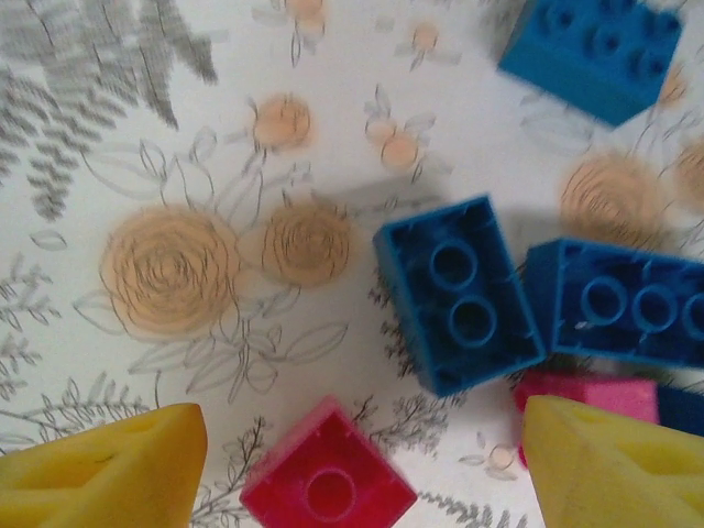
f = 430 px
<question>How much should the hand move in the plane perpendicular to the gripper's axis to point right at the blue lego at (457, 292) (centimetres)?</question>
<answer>Right 2.6 centimetres / up 1.4 centimetres</answer>
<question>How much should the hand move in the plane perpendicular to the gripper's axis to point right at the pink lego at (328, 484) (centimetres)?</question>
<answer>Left 0.9 centimetres / down 2.5 centimetres</answer>
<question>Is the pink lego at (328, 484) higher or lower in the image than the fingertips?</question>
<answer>Lower</answer>
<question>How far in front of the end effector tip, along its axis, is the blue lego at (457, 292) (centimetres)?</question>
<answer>3.3 centimetres</answer>
